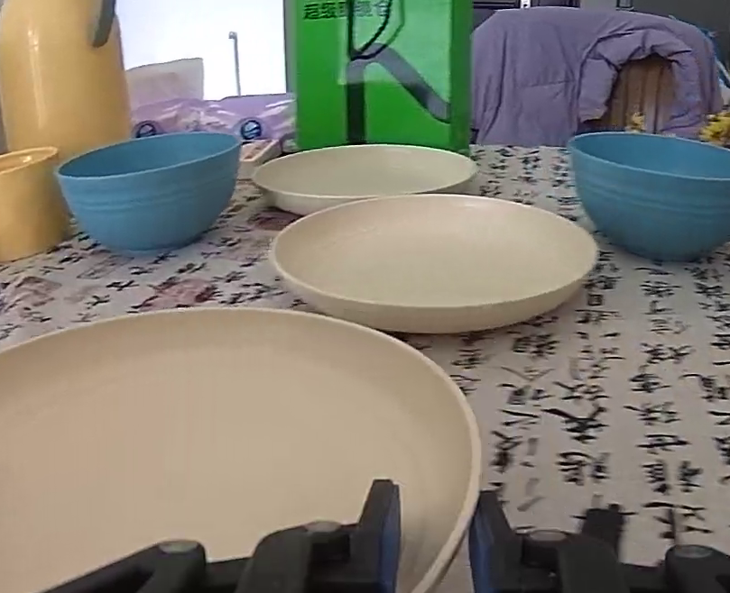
What's the distance to the green bag near (382, 32) from the camera position? (Unit: inches)
25.1 inches.
Work out how far pixel (615, 49) is from the camera's viewpoint. (Unit: inches)
45.6 inches.
quick check: pixel (27, 201) or pixel (405, 91) closer to cam?
Pixel (27, 201).
closest to cam between pixel (116, 92) and pixel (343, 350)?
Pixel (343, 350).
